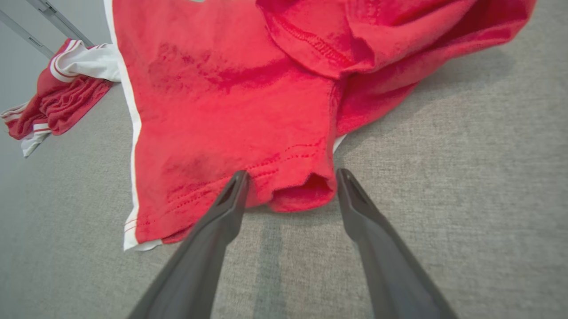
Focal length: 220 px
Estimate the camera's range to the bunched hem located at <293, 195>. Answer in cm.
Somewhere near 10.8 centimetres.
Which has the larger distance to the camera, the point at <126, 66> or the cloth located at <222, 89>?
It's the point at <126, 66>.
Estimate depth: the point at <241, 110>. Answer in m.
Approximately 0.136 metres.
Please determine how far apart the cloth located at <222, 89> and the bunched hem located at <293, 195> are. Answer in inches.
They're about 3.4 inches apart.
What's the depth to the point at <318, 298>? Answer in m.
It's 0.093 metres away.
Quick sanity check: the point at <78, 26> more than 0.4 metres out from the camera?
Yes
